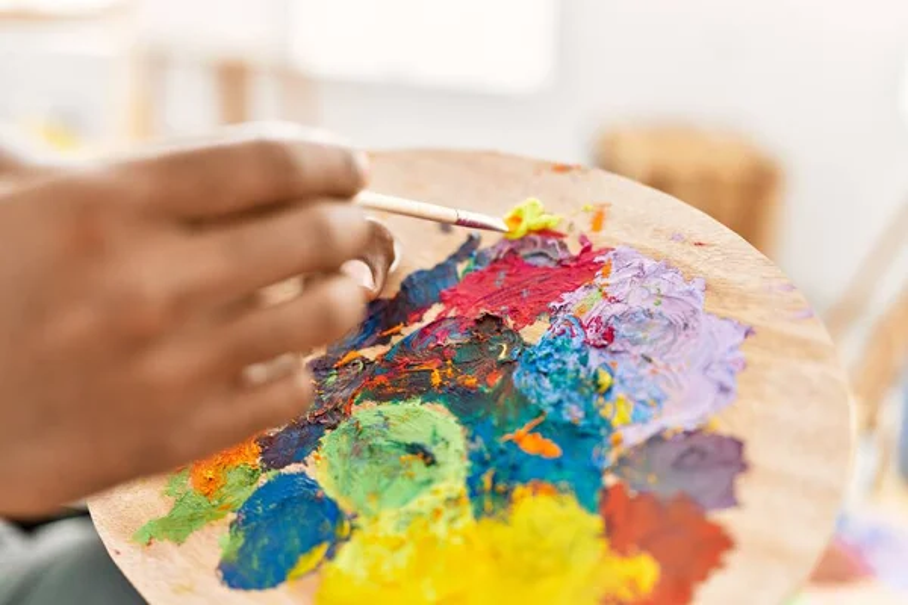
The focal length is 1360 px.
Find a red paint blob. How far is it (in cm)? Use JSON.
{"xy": [519, 288], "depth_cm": 46.0}
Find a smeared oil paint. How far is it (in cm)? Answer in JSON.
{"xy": [660, 341], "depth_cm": 41.9}
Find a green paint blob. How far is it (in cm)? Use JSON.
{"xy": [391, 456], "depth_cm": 41.9}
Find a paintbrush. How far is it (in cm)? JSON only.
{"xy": [429, 212], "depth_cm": 43.7}
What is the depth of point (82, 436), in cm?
34.1
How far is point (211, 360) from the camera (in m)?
0.35
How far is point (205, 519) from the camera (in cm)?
41.9
